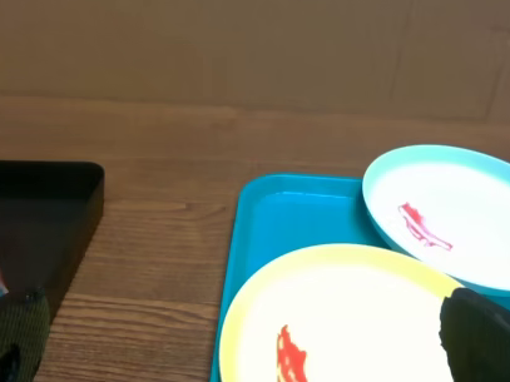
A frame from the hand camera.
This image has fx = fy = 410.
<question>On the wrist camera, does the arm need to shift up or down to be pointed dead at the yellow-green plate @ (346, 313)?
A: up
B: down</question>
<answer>B: down</answer>
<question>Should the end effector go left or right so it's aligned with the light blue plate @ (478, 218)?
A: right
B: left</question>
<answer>A: right</answer>
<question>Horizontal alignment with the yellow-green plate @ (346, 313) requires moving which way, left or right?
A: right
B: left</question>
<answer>A: right</answer>
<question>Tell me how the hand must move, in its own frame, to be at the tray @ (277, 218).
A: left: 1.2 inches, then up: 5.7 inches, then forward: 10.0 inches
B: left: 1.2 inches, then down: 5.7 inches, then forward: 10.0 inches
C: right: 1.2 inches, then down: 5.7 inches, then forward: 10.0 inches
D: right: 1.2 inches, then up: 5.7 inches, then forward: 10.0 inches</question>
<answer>C: right: 1.2 inches, then down: 5.7 inches, then forward: 10.0 inches</answer>
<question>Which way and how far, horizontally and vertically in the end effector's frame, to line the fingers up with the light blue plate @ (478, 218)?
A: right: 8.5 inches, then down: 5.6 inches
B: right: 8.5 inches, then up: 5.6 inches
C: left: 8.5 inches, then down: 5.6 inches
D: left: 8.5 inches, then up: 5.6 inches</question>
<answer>A: right: 8.5 inches, then down: 5.6 inches</answer>
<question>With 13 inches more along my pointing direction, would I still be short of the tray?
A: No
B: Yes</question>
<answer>A: No</answer>
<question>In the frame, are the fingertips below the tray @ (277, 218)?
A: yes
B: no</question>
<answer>A: yes</answer>
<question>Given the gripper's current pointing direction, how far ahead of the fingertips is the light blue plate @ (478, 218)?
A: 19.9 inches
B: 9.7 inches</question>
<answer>B: 9.7 inches</answer>
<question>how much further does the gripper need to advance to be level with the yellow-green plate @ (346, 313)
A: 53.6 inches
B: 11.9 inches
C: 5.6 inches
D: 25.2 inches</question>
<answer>C: 5.6 inches</answer>
